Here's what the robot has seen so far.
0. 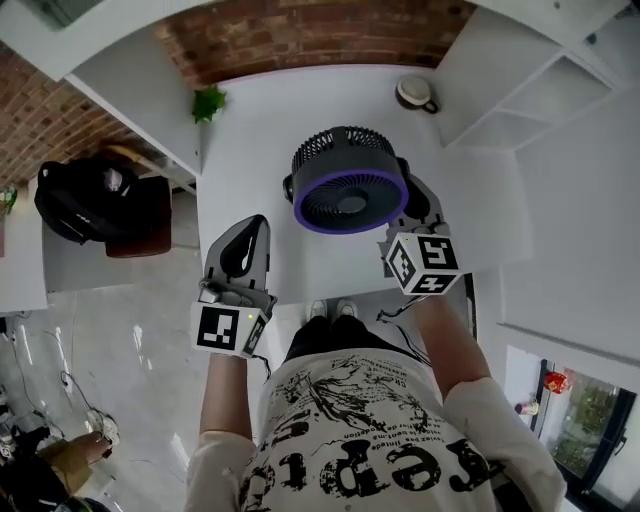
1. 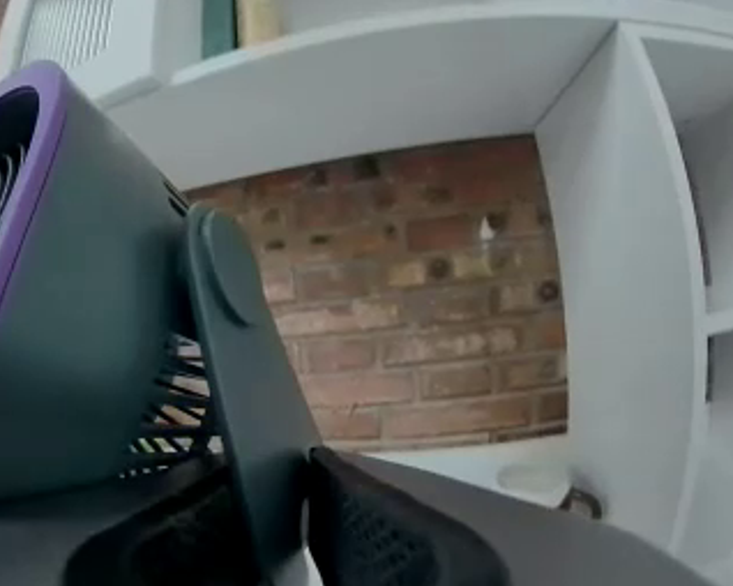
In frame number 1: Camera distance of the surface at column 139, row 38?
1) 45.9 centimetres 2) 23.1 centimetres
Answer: 2
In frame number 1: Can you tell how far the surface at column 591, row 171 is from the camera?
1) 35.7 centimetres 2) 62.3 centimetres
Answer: 1
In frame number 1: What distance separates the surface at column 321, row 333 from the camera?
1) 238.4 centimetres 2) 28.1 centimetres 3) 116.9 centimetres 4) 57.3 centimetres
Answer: 4
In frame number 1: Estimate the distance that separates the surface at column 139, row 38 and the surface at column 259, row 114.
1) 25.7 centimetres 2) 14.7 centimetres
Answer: 2
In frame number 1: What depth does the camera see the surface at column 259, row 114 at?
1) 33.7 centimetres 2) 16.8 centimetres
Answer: 1
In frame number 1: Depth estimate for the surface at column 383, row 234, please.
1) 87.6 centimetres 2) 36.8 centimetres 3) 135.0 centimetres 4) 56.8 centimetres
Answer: 4
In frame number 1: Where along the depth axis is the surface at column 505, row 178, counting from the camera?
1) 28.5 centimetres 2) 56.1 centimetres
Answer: 2
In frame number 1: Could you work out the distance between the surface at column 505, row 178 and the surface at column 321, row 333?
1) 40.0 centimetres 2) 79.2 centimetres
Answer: 1
